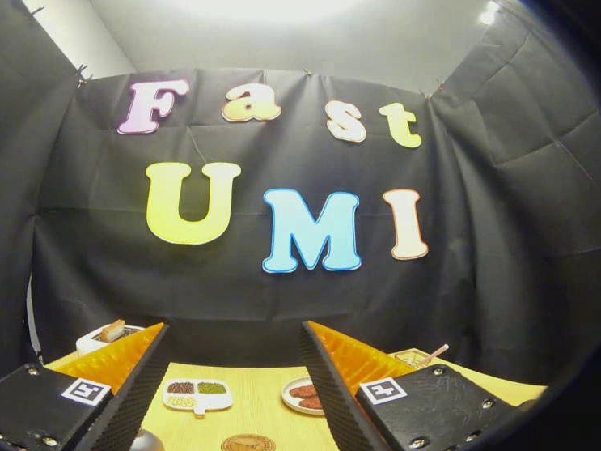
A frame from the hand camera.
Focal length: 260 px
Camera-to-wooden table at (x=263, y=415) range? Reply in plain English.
Its depth is about 408 mm.
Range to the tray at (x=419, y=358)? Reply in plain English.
The camera is 685 mm from the tray at (x=419, y=358).
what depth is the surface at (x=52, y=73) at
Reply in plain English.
Around 528 mm.
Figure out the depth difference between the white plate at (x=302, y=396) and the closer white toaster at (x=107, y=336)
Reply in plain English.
85 mm, approximately.
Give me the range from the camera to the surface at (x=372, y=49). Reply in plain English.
1601 mm, roughly.
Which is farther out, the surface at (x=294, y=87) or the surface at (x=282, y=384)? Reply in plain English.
The surface at (x=294, y=87), by depth.
